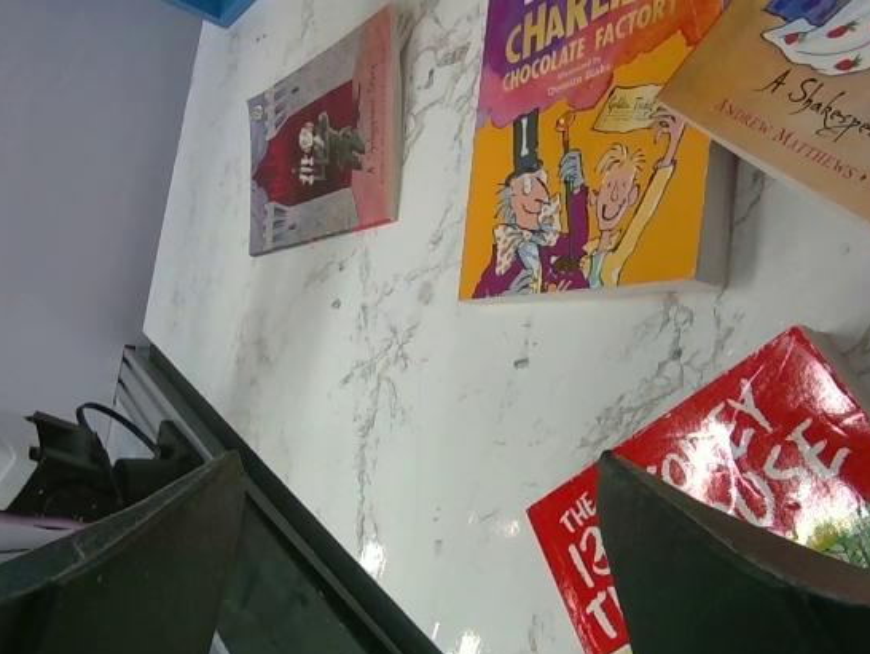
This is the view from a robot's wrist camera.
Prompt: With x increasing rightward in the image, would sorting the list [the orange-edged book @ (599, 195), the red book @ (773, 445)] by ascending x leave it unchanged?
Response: Yes

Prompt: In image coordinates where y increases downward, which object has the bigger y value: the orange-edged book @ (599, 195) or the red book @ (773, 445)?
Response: The red book

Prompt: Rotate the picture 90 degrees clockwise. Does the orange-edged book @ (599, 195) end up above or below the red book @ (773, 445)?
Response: Above

